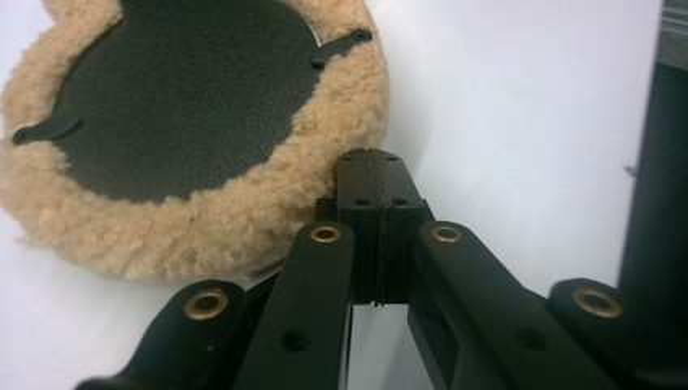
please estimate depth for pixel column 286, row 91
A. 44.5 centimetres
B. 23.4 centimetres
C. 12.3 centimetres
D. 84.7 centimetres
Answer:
C. 12.3 centimetres
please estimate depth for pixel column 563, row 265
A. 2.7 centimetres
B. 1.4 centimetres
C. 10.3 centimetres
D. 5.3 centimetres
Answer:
C. 10.3 centimetres
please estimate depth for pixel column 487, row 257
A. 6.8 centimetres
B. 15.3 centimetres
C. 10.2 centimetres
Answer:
A. 6.8 centimetres
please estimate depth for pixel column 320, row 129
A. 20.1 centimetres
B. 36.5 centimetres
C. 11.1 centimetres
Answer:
C. 11.1 centimetres
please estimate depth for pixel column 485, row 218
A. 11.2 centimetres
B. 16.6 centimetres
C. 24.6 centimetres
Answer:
A. 11.2 centimetres
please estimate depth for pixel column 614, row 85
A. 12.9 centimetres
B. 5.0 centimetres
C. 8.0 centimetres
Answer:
A. 12.9 centimetres
